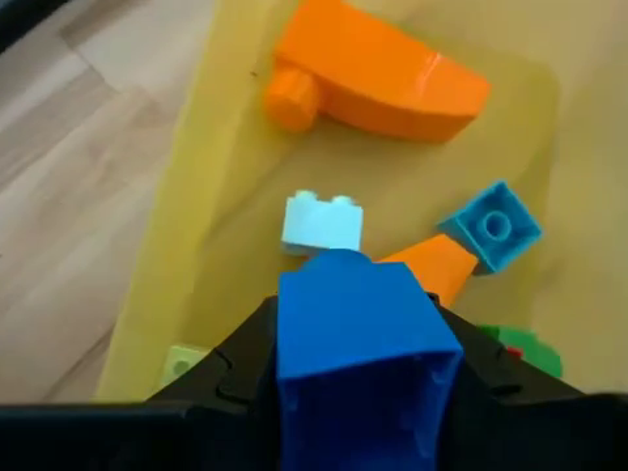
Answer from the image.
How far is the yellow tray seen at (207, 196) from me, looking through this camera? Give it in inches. It's about 8.2 in away.
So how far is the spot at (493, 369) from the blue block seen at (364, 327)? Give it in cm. My estimate is 2.5 cm.
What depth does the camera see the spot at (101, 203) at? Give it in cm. Looks like 20.2 cm.
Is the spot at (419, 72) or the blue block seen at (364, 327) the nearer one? That's the blue block seen at (364, 327).
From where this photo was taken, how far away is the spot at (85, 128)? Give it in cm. It's 20.8 cm away.
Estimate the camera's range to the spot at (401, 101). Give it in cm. The camera is 19.3 cm from the spot at (401, 101).
